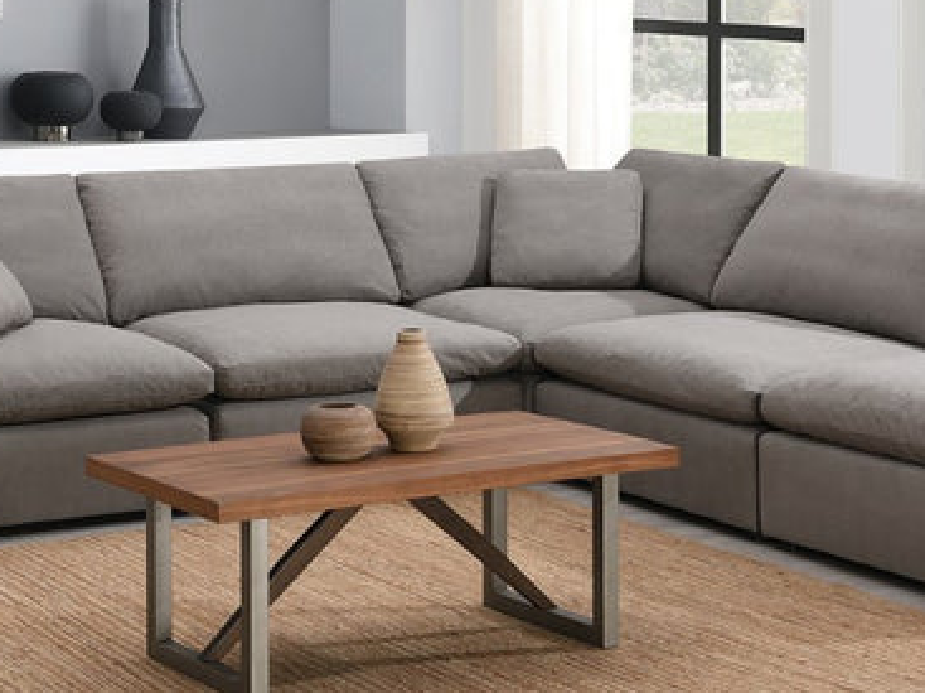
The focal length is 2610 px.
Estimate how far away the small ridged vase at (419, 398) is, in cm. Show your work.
Edge pixels: (397, 333), (433, 450)
Real size ≈ 23.5 cm
Size in the image = √((433 − 397)² + (450 − 333)²) = 122 px
Distance = focal length × real size / size in the image = 2610 × 23.5 / 122 = 502.7 cm
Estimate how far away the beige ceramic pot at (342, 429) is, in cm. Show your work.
Edge pixels: (299, 436), (384, 436)
Real size ≈ 15.9 cm
Size in the image = 384 − 299 = 85 px
Distance = focal length × real size / size in the image = 2610 × 15.9 / 85 = 488.2 cm
